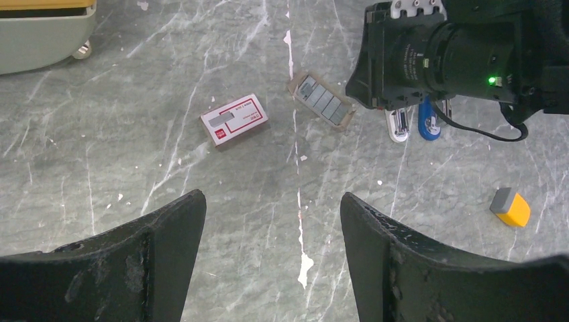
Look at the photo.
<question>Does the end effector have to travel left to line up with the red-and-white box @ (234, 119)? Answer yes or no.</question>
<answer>Yes</answer>
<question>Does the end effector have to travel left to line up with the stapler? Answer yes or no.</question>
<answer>No</answer>
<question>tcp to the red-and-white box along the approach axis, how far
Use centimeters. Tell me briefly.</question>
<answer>16.2cm or so.</answer>
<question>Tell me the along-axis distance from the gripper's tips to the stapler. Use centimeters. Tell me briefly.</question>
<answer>23.4cm ahead.</answer>
